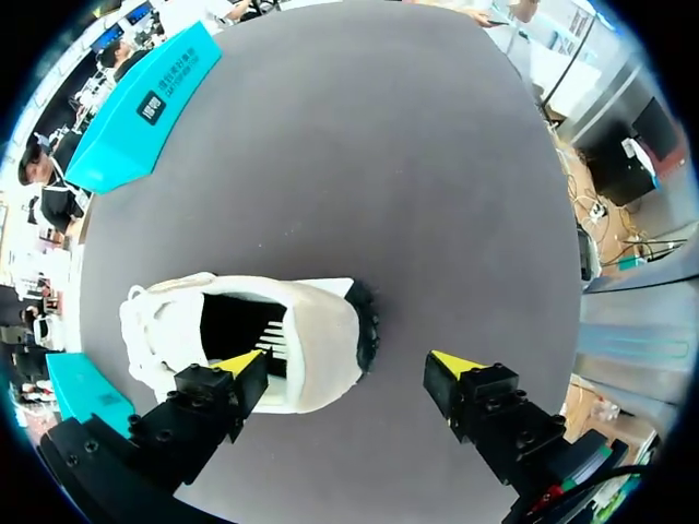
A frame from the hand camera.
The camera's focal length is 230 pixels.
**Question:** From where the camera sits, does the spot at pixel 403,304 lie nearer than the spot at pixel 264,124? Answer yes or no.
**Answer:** yes

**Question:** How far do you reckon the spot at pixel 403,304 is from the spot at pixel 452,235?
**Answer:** around 8.0 centimetres

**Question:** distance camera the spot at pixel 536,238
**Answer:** around 18.9 centimetres

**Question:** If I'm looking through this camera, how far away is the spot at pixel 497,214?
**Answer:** around 19.8 centimetres

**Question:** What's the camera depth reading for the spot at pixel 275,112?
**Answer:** around 24.8 centimetres

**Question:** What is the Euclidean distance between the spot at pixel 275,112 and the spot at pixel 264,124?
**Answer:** around 2.4 centimetres

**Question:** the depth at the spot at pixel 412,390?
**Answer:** around 18.5 centimetres

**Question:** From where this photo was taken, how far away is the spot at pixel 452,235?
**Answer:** around 20.1 centimetres

